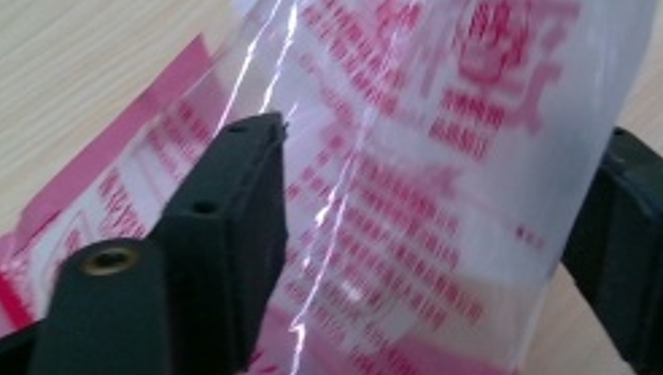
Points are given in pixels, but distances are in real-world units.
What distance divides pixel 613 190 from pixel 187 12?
0.201 m

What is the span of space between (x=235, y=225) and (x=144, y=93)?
14.8 cm

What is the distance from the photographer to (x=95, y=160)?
188 millimetres

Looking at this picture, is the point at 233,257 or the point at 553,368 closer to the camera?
the point at 233,257

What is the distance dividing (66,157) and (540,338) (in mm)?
169

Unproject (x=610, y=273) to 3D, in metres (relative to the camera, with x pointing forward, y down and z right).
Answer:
(0.081, 0.012, 0.040)

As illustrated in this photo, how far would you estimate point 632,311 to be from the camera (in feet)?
0.249

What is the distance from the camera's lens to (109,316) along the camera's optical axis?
6.5cm

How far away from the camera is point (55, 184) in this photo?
0.187m

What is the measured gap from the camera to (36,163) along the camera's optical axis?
0.217 metres

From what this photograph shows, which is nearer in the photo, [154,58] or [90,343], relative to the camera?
[90,343]

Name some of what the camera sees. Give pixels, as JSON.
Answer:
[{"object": "red-printed plastic bag", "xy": [446, 149]}]

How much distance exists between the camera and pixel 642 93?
0.557 ft

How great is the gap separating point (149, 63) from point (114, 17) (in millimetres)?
36

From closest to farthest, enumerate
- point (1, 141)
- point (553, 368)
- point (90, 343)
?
point (90, 343) < point (553, 368) < point (1, 141)

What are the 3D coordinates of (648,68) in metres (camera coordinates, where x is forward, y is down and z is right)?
(0.173, -0.037, 0.099)

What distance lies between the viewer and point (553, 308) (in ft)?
0.479

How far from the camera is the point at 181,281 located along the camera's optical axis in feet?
0.257
